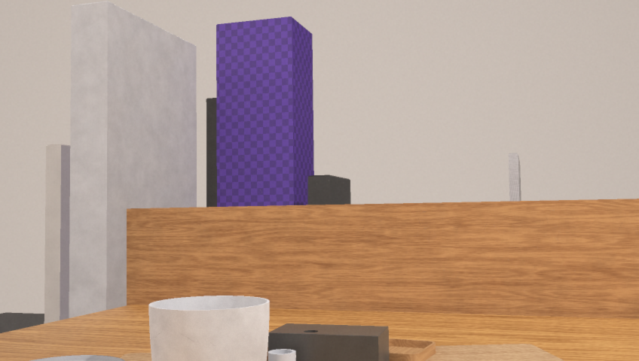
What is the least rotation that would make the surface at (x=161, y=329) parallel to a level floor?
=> 87°
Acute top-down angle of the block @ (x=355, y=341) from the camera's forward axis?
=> 75°
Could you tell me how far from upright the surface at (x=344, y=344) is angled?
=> 0°
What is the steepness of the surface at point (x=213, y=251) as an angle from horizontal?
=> 90°
